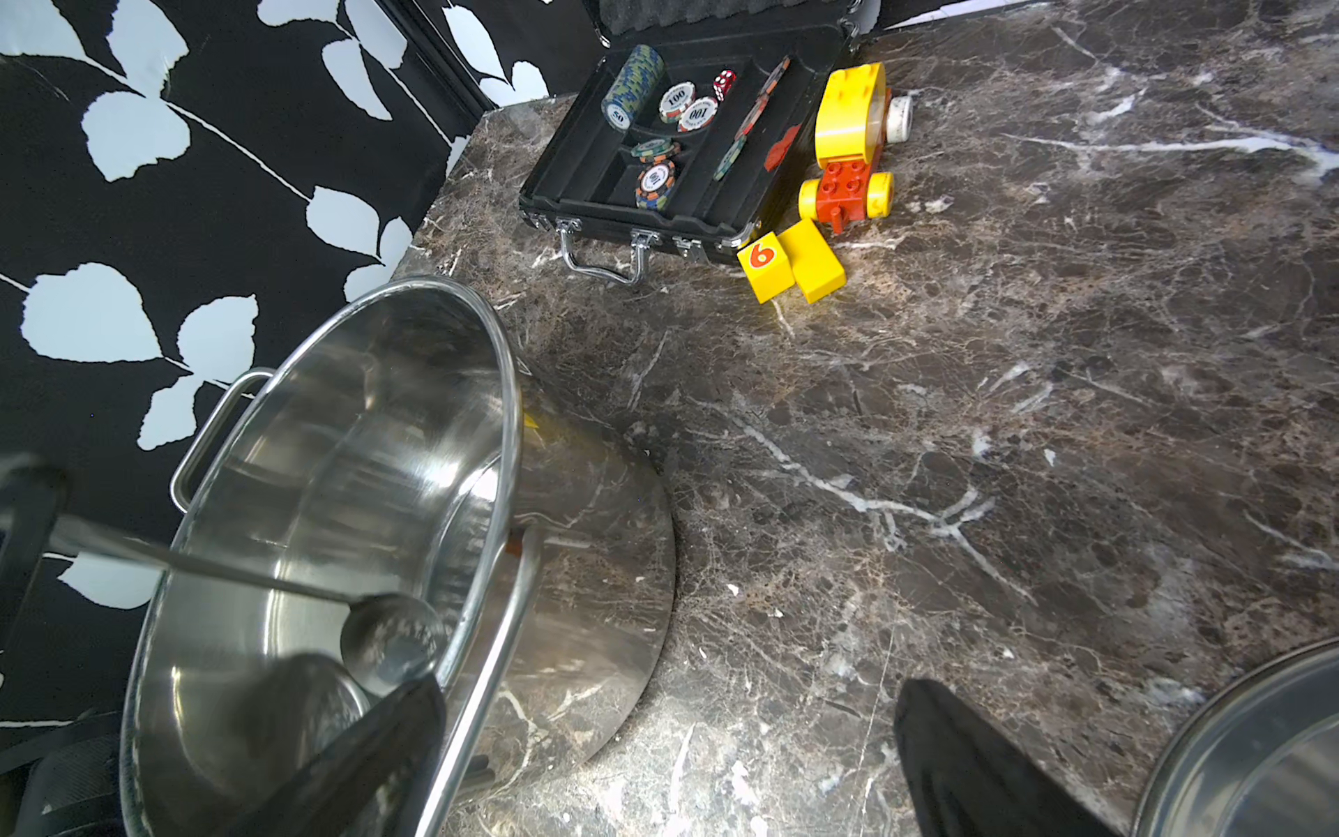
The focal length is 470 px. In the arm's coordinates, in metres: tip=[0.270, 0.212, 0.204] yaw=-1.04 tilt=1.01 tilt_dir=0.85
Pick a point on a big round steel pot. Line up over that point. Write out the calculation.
Big round steel pot: pixel (326, 464)
Where the gripper would land: (830, 694)
Error right in the picture ≈ -0.292 m
Error up in the picture ≈ 0.127 m
Picture right, in the arm's axes = (cos(yaw), sin(yaw)) = (cos(-1.04), sin(-1.04)) = (0.506, -0.862)
Picture up, in the arm's axes = (-sin(yaw), cos(yaw)) = (0.862, 0.506)
Move = error right × picture right + error up × picture up = -0.292 × (0.506, -0.862) + 0.127 × (0.862, 0.506) = (-0.038, 0.316) m
Target = tip + move = (0.270, 0.212) + (-0.038, 0.316) = (0.232, 0.528) m
Distance to move = √((-0.038)² + 0.316²) = 0.318 m
Lined up to begin with (within 0.02 m)? 0.318 ≥ 0.02, so no
